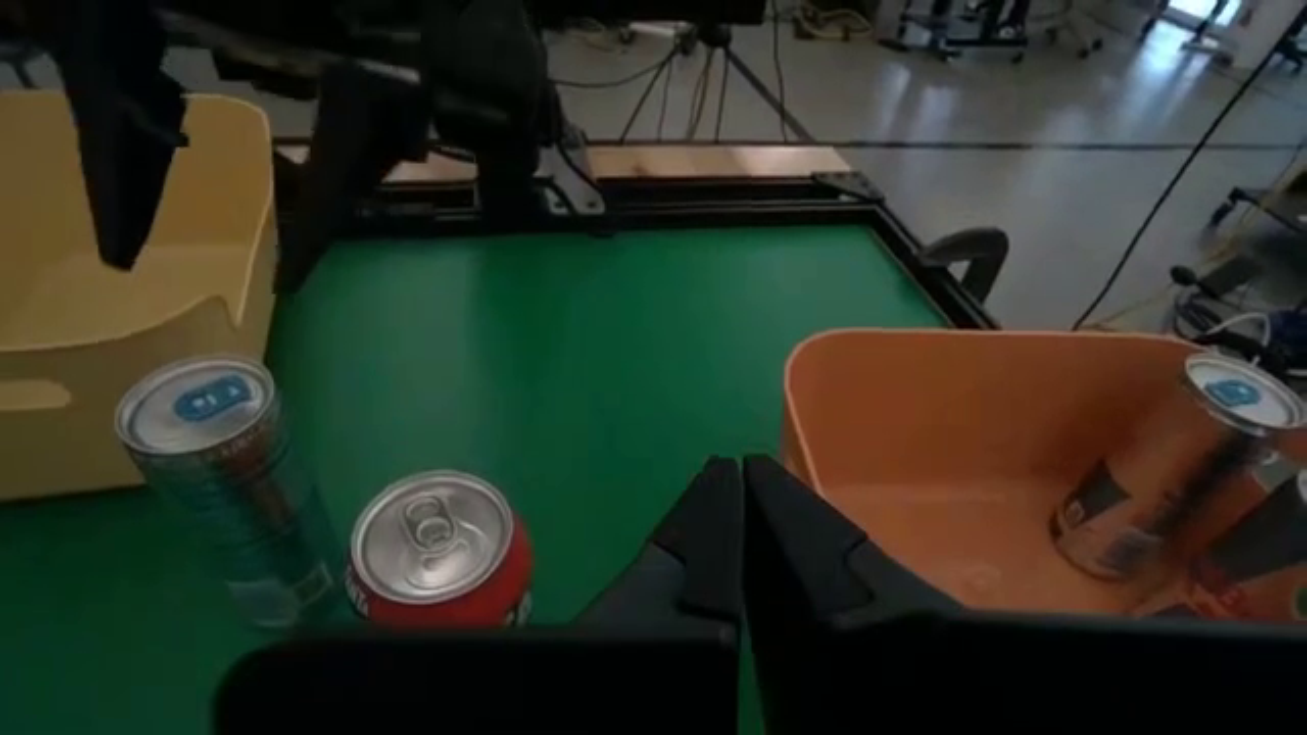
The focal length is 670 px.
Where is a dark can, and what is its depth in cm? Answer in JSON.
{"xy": [1232, 407], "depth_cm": 30.9}
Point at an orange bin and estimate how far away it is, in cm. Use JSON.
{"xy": [950, 425], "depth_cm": 39.6}
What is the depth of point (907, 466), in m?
0.412
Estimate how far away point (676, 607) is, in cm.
6.1
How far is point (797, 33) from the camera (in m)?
4.184
